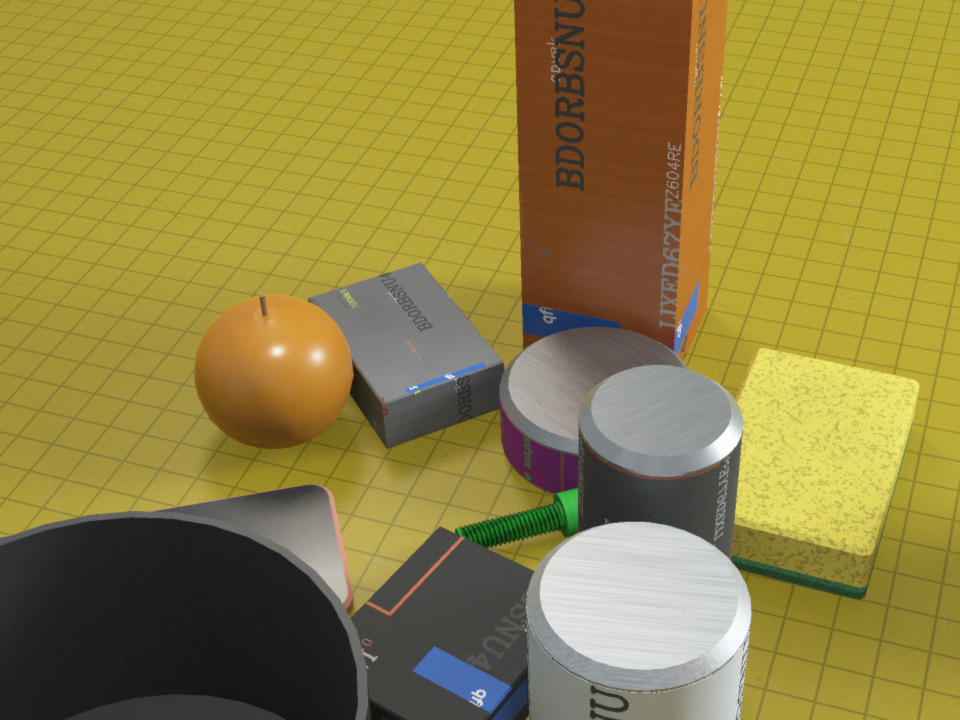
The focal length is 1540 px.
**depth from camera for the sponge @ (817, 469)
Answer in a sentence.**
From the lens, the sponge @ (817, 469) is about 62.5cm away.

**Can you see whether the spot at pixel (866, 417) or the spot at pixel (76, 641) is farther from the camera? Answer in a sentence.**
Of the spot at pixel (866, 417) and the spot at pixel (76, 641), the one with the larger depth is the spot at pixel (866, 417).

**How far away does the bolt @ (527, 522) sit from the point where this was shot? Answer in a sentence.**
The distance between the lens and the bolt @ (527, 522) is 62.8cm.

